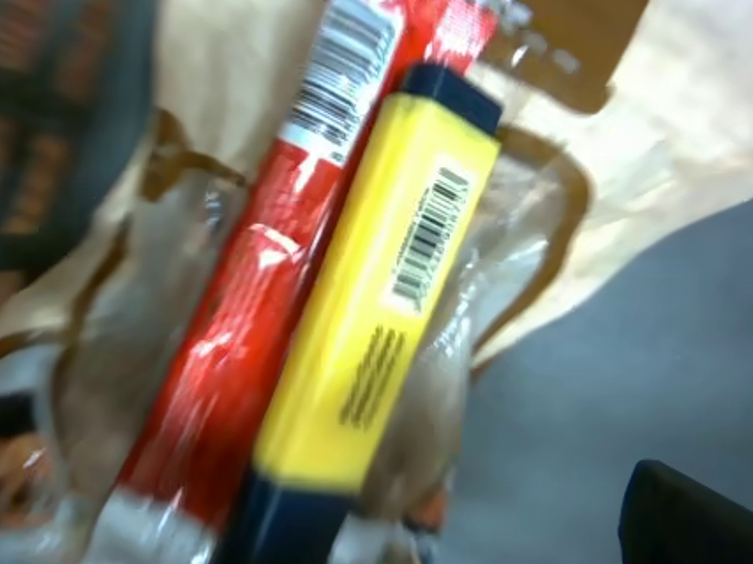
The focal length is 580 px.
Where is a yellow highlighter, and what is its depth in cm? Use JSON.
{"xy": [431, 152], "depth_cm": 10.4}
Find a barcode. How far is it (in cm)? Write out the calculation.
Pixel: (357, 37)
Edges: (308, 60), (380, 85)
Size in the image = sqrt((380 - 308)^2 + (85 - 60)^2) = 76 px
Physical size ≈ 1.5 cm
Distance = focal length * physical size / size in the image = 580 * 1.5 / 76 = 11.4 cm
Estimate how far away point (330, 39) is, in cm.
11.0
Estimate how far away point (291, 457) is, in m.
0.107
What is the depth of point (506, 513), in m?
0.162
